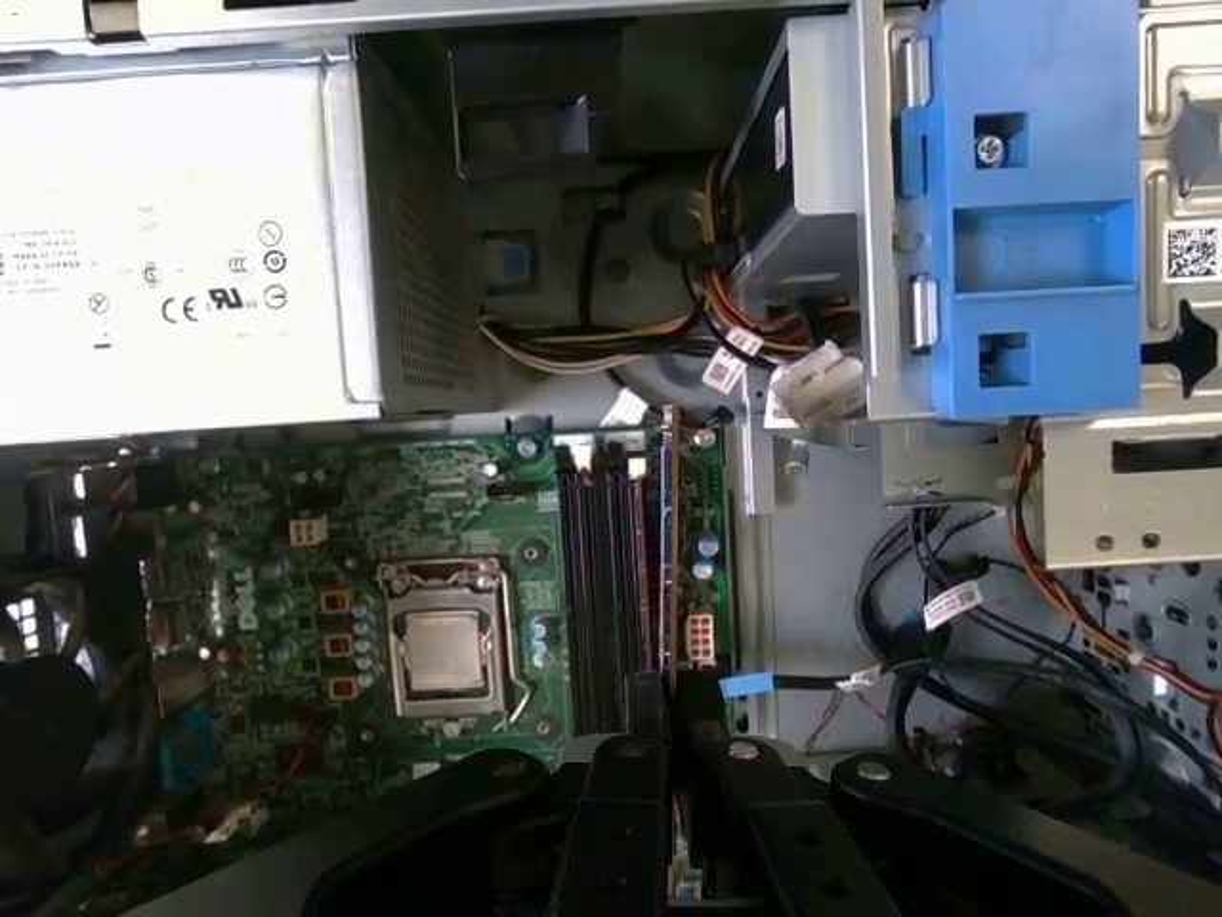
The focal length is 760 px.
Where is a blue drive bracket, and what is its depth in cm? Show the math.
Position in the image: (1020, 153)
Opposite edges: (919, 210), (1139, 208)
Span in pixels = sqrt((1139 - 919)^2 + (210 - 208)^2) = 220 px
Real span: about 4.2 cm
Distance = focal length * real span / span in pixels = 760 * 4.2 / 220 = 14.5 cm
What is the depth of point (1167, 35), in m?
0.15
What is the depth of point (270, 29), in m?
0.15
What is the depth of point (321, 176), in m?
0.16
